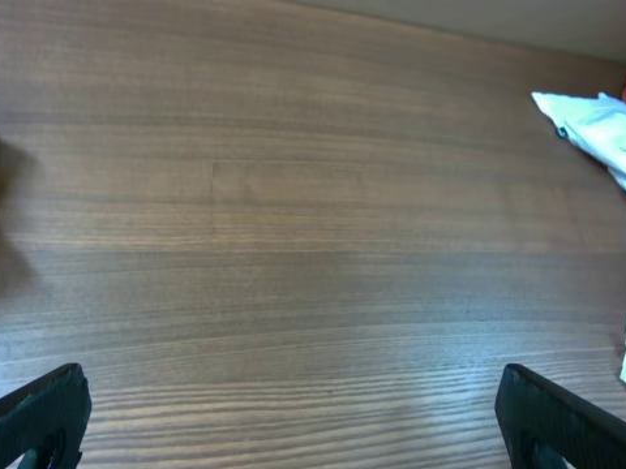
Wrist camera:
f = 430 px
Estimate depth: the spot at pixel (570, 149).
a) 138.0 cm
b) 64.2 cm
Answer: b
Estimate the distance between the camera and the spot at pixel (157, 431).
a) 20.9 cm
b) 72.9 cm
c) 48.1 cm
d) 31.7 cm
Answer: d
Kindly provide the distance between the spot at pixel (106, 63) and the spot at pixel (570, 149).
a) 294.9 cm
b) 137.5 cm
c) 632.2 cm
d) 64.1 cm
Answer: d
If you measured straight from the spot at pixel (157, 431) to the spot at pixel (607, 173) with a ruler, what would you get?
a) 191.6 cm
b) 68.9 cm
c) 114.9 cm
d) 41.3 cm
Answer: b
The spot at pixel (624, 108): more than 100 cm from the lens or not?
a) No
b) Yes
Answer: a
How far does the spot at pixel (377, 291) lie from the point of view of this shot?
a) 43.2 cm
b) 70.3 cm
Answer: a
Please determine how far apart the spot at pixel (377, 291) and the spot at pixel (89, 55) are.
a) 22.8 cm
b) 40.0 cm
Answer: b
